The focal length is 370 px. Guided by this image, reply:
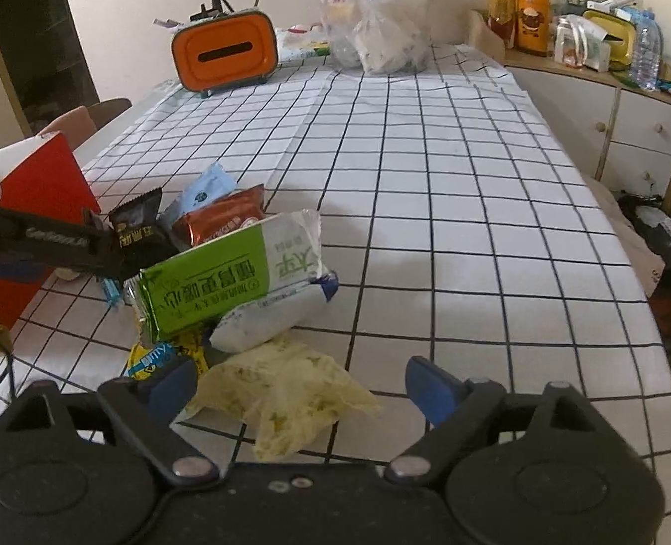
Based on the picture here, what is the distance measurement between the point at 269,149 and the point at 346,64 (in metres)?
0.331

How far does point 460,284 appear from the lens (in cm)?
23.7

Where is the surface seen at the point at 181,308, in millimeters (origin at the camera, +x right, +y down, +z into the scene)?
(-87, 20, 197)

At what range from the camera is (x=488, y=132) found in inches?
15.59

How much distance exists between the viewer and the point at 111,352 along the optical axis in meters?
0.218

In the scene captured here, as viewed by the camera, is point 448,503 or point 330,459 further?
point 330,459

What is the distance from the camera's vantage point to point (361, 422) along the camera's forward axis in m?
0.178

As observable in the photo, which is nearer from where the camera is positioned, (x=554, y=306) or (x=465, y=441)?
(x=465, y=441)

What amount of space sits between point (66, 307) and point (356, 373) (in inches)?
9.66

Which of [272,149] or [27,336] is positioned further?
[272,149]

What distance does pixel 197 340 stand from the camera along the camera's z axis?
0.205 metres

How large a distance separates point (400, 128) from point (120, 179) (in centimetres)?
35.8

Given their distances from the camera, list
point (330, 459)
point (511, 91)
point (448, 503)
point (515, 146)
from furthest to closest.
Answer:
point (511, 91)
point (515, 146)
point (330, 459)
point (448, 503)

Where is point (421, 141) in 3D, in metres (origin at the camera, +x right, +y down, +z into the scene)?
(0.097, -0.144, 0.386)

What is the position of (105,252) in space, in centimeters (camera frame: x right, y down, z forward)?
(-12.3, -1.1, 17.3)

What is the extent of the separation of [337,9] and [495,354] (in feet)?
1.939

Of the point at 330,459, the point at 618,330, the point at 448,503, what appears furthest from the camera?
the point at 618,330

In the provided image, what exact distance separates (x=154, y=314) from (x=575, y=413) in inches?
8.04

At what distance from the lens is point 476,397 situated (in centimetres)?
8.2

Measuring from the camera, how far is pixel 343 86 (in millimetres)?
550

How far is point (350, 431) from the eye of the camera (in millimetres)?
175

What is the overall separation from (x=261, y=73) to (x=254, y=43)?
0.197 feet

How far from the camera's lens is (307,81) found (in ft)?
1.918
